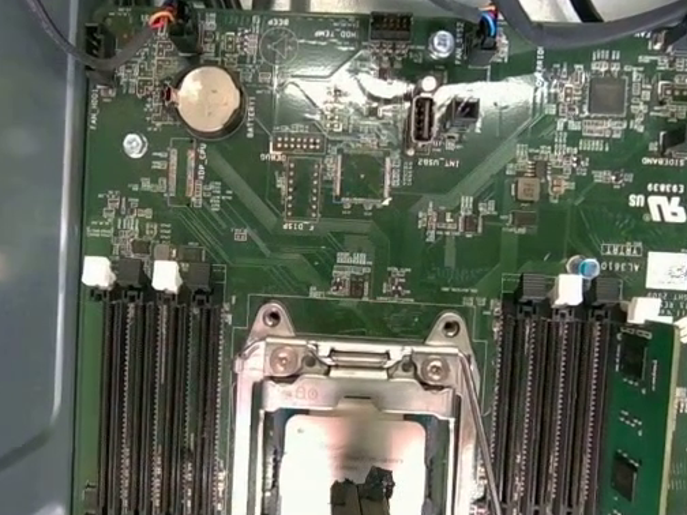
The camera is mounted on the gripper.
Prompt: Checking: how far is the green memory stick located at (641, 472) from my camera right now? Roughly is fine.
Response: approximately 15 cm

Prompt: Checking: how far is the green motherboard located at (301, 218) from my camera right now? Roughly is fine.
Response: approximately 17 cm

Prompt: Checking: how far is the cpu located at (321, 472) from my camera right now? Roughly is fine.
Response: approximately 16 cm

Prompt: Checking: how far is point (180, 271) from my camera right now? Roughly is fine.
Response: approximately 16 cm

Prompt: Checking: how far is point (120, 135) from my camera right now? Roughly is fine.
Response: approximately 17 cm

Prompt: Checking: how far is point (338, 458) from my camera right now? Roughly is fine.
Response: approximately 16 cm

